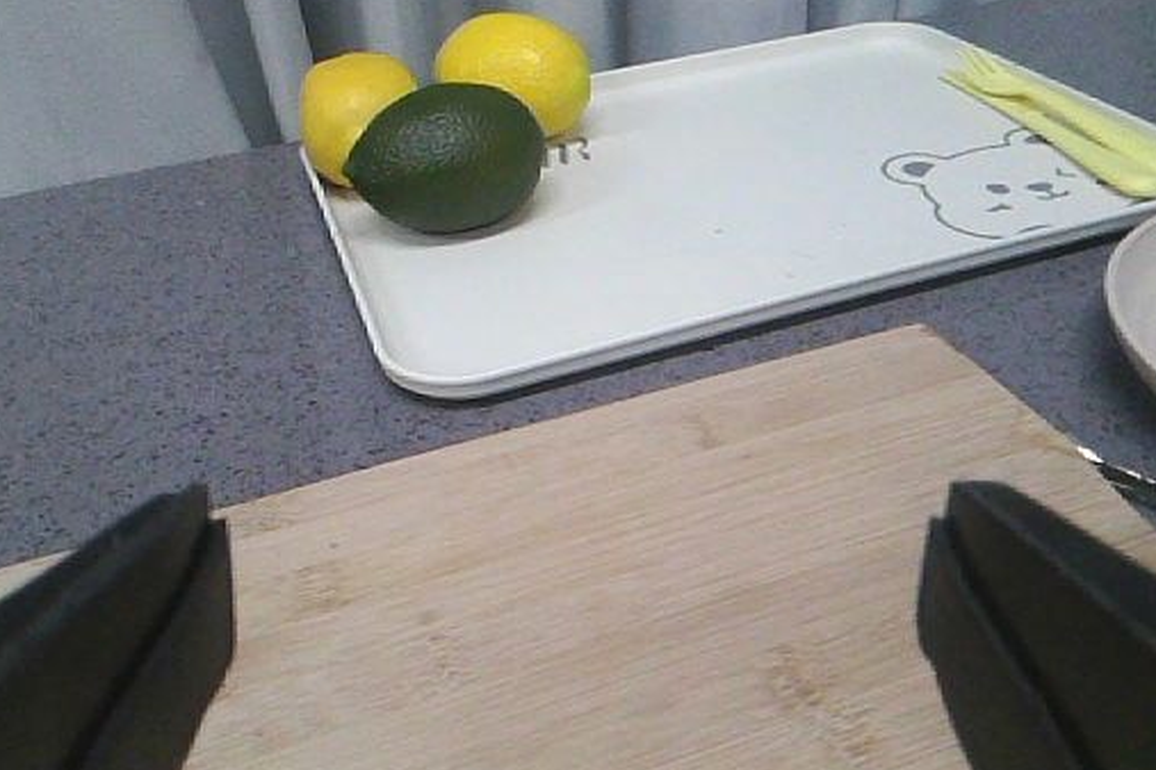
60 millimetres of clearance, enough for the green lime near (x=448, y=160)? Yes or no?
no

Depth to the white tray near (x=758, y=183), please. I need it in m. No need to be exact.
0.53 metres

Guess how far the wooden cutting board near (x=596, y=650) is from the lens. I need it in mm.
278 millimetres

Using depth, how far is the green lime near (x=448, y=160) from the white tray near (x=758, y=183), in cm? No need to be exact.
15 centimetres

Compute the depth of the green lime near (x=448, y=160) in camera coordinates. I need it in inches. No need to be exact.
18 inches

